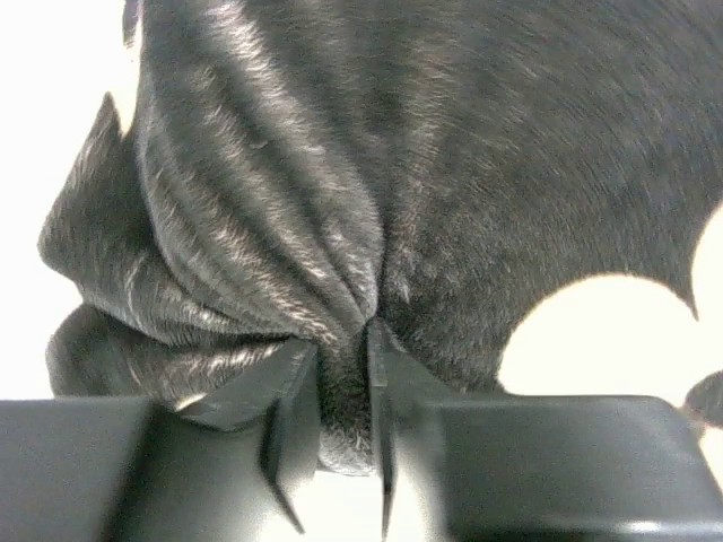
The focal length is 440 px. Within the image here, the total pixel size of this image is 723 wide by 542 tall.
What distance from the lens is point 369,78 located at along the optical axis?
0.166 metres

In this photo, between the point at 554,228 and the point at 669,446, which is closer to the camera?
the point at 669,446

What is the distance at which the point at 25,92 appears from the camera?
8.27 inches

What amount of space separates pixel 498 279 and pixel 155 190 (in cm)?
13.3

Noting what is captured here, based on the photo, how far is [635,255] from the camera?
0.169 meters

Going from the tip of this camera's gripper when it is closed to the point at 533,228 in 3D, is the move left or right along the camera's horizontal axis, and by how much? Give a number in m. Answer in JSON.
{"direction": "right", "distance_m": 0.071}

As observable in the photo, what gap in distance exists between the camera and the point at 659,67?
0.157 metres

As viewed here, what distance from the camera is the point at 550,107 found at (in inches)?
6.52

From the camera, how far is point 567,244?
0.556ft

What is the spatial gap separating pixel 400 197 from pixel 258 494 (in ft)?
0.394

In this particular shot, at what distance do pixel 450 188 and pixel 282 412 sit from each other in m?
0.116

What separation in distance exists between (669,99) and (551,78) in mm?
43

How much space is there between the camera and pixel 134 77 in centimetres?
16.9

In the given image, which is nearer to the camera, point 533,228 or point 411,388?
point 411,388

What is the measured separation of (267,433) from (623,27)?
0.180 meters

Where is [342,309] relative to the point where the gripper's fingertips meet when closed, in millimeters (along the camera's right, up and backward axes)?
(-1, 6, 7)

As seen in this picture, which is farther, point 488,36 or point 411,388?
point 488,36

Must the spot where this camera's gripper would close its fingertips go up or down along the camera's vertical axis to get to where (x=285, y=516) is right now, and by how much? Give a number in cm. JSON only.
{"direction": "down", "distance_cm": 3.2}

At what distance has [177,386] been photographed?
159mm

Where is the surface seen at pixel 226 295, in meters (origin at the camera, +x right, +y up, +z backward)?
(-0.048, -0.006, -0.154)

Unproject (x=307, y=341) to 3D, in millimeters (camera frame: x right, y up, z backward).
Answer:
(-16, -18, -123)

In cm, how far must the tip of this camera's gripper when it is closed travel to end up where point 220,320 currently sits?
4.6

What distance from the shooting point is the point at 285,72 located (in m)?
0.163

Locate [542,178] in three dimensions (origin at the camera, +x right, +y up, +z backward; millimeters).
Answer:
(68, 37, -168)

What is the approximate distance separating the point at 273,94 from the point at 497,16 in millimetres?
89

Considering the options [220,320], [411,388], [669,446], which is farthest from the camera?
[220,320]

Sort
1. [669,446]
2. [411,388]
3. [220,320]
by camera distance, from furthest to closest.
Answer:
[220,320] → [411,388] → [669,446]
